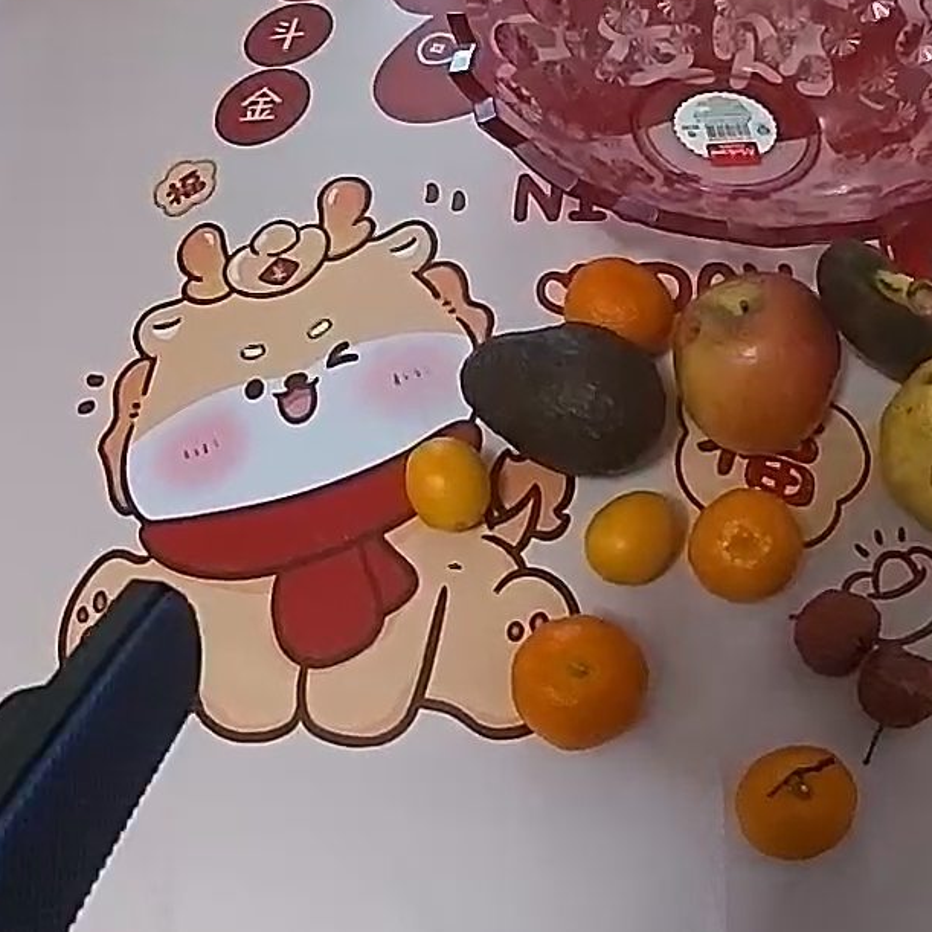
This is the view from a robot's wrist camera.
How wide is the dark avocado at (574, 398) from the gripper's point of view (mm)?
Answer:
54 mm, roughly.
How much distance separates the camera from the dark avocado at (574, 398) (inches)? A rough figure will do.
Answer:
Maybe 13 in.
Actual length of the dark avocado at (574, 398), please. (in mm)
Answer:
Around 77 mm, longest side.
